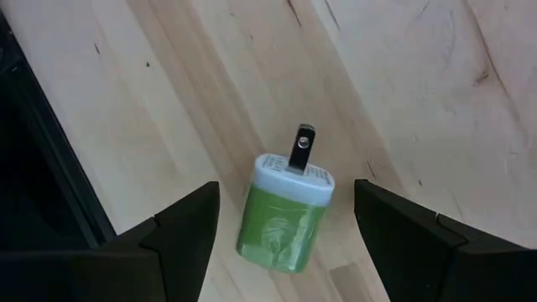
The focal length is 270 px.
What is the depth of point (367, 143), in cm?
11.0
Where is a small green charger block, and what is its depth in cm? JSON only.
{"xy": [289, 195], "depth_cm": 9.1}
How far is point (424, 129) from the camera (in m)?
0.104
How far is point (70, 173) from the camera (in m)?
0.148
